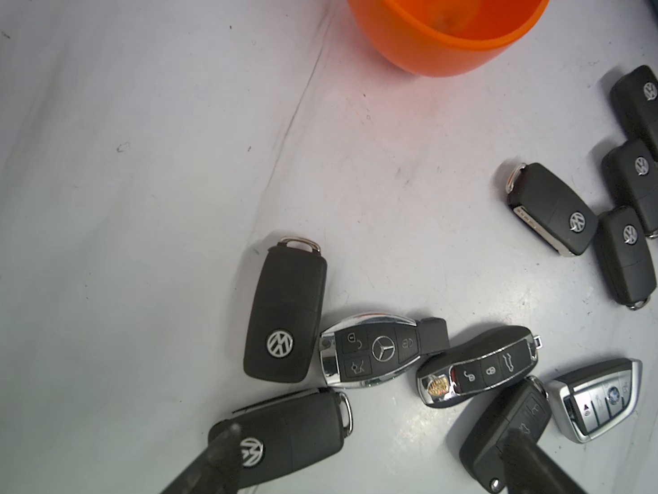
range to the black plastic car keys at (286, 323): 15.0 centimeters
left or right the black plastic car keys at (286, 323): left
